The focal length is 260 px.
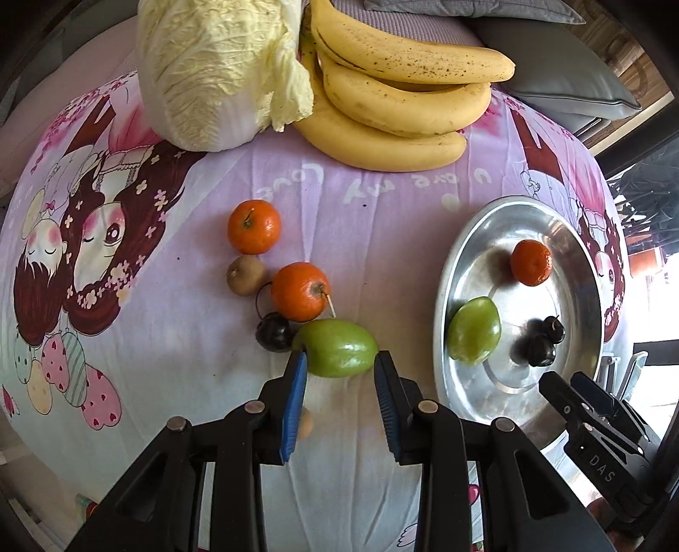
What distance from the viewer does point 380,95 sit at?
0.14m

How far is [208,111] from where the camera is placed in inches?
4.61

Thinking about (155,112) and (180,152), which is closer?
(155,112)

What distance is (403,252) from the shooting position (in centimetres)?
18.9

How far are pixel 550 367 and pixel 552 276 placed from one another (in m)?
0.10

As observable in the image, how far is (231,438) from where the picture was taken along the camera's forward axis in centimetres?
6.2

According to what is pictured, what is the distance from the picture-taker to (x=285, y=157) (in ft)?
0.61

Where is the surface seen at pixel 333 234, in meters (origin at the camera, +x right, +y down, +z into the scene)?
(-0.004, -0.041, 0.185)

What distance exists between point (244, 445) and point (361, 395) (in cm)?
12.4

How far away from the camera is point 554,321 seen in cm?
17.8

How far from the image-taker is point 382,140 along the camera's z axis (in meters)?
0.17

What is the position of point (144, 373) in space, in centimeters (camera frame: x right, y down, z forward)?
(-15.1, 6.4, 15.5)

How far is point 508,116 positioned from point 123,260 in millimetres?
467

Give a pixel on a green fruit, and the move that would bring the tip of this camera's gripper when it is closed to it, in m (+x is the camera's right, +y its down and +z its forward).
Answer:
(338, 348), offset (0.000, -0.003, 0.014)

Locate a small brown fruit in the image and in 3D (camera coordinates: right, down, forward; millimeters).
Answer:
(245,275), at (-58, -10, 155)

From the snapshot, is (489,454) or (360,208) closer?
(489,454)

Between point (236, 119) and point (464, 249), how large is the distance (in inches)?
7.03

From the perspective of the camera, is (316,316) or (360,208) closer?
(316,316)

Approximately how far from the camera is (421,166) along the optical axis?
0.20 meters
